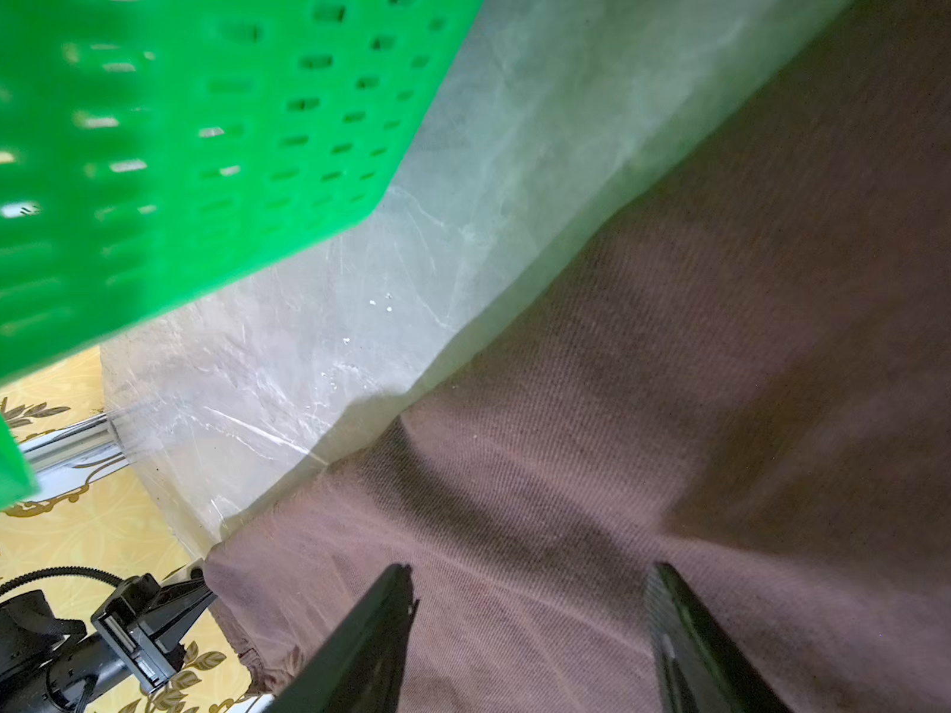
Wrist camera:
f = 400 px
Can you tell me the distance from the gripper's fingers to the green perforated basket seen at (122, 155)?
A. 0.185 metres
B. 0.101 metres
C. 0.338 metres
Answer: B
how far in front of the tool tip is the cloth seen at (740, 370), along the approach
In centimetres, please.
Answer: 0.9 centimetres
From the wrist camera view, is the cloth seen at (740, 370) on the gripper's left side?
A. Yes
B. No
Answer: B
